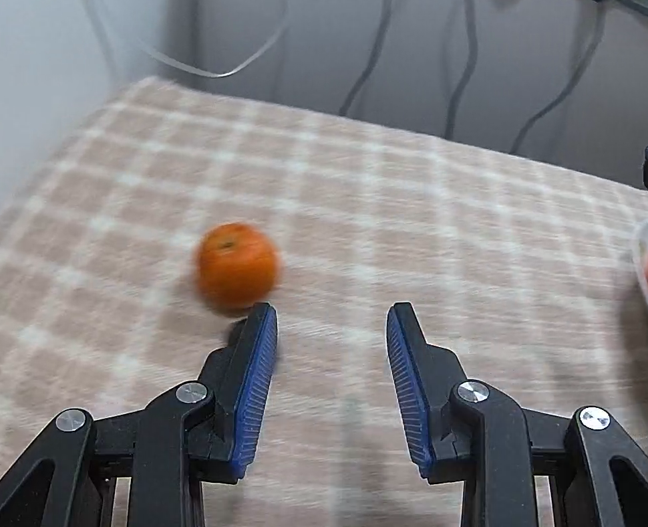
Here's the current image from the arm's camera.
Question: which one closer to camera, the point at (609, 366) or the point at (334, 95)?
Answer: Should be the point at (609, 366).

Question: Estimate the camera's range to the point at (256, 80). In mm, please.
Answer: The point at (256, 80) sits about 478 millimetres away.

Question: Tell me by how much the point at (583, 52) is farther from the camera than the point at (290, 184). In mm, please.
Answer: That's about 141 millimetres.

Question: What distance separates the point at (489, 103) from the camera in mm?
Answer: Around 469 millimetres.

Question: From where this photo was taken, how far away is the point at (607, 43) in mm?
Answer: Roughly 372 millimetres.

